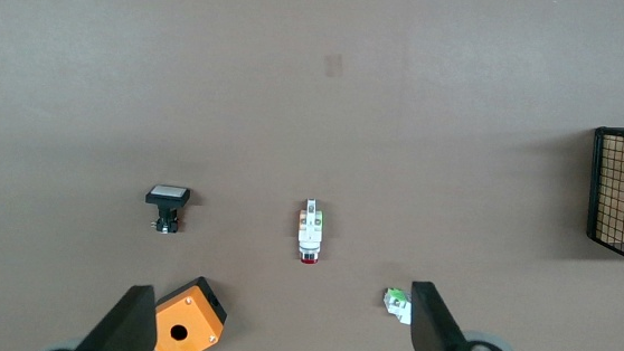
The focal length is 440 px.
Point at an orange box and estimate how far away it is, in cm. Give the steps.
Position in the image: (191, 315)
Endpoints: (169, 294), (201, 350)
Size in pixels = √((201 − 169)² + (350 − 294)²) = 64 px
Real size ≈ 8.3 cm
Distance = focal length × real size ÷ size in pixels = 440 × 8.3 ÷ 64 = 57.1 cm
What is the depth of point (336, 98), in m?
0.586
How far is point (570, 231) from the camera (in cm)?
60.7
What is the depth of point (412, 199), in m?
0.601
